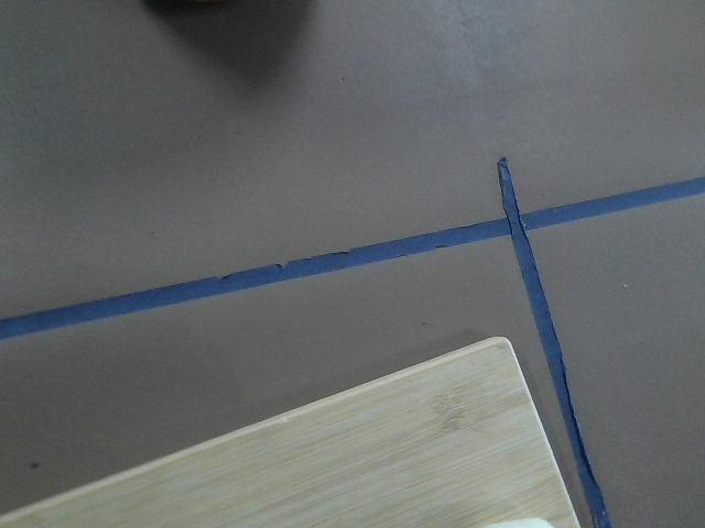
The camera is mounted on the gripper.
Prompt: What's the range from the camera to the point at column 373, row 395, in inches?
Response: 9.9

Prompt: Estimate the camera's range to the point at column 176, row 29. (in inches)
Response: 11.3

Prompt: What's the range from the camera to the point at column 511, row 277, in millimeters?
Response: 285

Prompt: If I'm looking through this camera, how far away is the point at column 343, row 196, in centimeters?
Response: 28.1

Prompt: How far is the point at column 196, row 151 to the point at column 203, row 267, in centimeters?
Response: 6.4

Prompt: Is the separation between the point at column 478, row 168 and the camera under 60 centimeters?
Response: Yes.

